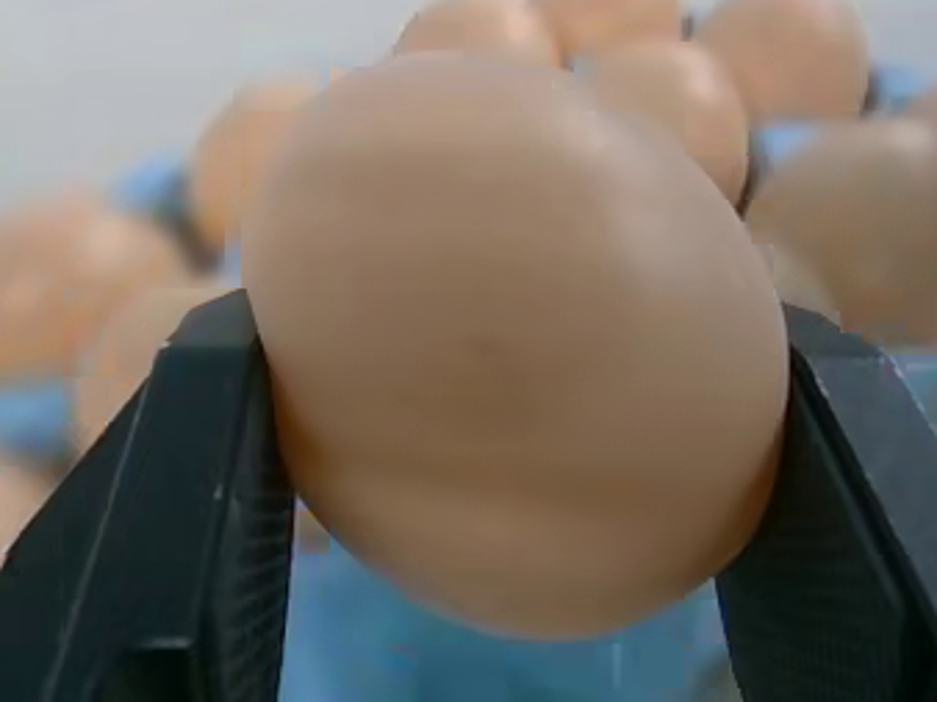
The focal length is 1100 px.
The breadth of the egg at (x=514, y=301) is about 1.7 inches.
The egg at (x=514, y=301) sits 2.9 inches from the camera.
